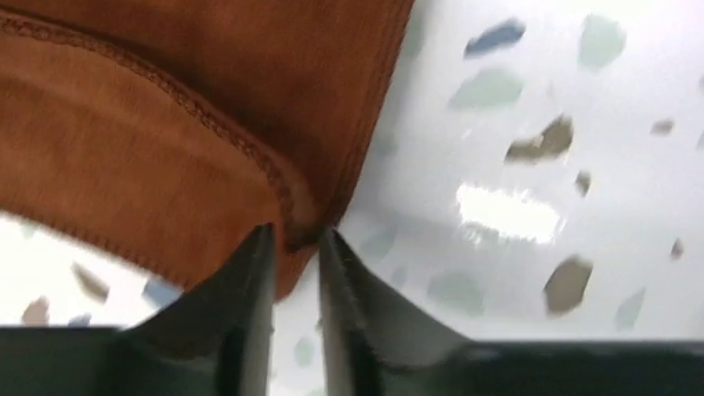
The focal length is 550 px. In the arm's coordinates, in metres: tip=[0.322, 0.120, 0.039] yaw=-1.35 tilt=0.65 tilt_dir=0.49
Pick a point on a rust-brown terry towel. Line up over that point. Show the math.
Rust-brown terry towel: pixel (125, 39)
Spot straight below the gripper: (306, 219)
Gap right in the image ≈ -0.060 m
Gap up in the image ≈ 0.053 m
Image right, in the arm's axes = (cos(yaw), sin(yaw)) = (cos(-1.35), sin(-1.35)) = (0.219, -0.976)
Image up, in the arm's axes = (-sin(yaw), cos(yaw)) = (0.976, 0.219)
Move = gap right × image right + gap up × image up = -0.060 × (0.219, -0.976) + 0.053 × (0.976, 0.219) = (0.039, 0.070) m
New position = tip + move = (0.322, 0.120) + (0.039, 0.070) = (0.361, 0.190) m
Distance to move = √(0.039² + 0.070²) = 0.080 m
Lined up before moving (within 0.02 m)? 0.080 ≥ 0.02, so no
